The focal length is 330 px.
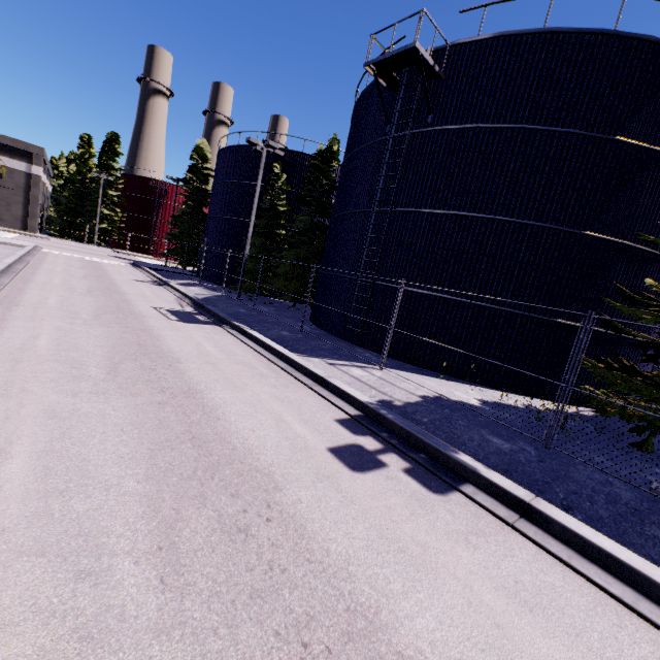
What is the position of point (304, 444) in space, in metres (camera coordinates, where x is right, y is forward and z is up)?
(-0.42, 5.48, -1.91)

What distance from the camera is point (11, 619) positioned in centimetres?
228

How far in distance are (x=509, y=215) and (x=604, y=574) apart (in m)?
11.0

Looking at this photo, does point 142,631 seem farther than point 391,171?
No

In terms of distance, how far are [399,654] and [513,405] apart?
950 cm

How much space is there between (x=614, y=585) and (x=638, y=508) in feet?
9.69

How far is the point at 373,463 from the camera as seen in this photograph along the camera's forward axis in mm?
5379

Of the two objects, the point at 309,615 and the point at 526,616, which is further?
the point at 526,616

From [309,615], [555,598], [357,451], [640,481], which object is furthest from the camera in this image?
[640,481]

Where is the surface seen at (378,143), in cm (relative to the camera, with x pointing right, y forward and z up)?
(220, 1479, 834)

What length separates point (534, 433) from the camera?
827 centimetres

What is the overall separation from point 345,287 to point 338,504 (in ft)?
40.6

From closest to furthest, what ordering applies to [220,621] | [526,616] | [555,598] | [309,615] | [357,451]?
1. [220,621]
2. [309,615]
3. [526,616]
4. [555,598]
5. [357,451]

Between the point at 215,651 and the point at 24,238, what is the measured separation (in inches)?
1862

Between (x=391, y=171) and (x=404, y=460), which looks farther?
(x=391, y=171)

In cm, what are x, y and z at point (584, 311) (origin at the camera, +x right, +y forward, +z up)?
(911, 1183, 65)

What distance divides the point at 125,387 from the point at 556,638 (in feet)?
22.6

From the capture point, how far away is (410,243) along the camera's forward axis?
43.8 feet

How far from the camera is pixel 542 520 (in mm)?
4555

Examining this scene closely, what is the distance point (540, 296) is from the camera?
38.7ft

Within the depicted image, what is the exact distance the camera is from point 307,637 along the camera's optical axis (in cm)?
258

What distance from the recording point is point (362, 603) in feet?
9.69

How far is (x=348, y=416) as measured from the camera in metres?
7.08
